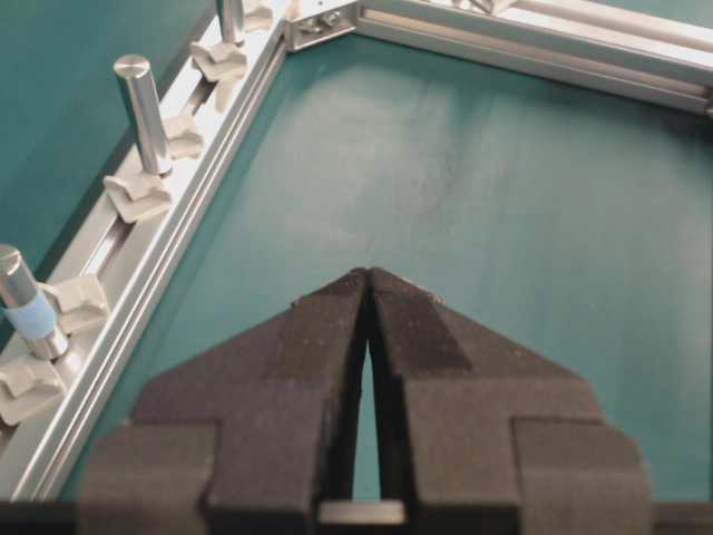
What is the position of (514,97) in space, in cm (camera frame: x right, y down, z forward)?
(8.5, -8.3, 35.3)

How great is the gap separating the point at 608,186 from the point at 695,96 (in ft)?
0.241

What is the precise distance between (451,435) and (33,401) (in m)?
0.189

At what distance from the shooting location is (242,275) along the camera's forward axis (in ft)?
0.945

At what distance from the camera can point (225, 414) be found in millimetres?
79

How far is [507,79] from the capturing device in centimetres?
36.0

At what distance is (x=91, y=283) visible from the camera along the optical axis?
9.67 inches

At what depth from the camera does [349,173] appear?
0.321m

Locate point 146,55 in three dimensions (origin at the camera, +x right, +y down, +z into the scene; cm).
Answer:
(-9.9, -10.5, 35.6)

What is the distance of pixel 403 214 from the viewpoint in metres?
0.310

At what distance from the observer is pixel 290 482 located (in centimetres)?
7.0

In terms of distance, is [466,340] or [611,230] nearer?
[466,340]

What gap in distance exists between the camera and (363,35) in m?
0.372

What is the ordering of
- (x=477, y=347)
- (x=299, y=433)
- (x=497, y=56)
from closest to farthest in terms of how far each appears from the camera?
(x=299, y=433)
(x=477, y=347)
(x=497, y=56)

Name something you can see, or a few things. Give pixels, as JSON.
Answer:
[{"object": "blue band", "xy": [23, 315]}]

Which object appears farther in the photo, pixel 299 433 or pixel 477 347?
pixel 477 347

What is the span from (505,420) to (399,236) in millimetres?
227
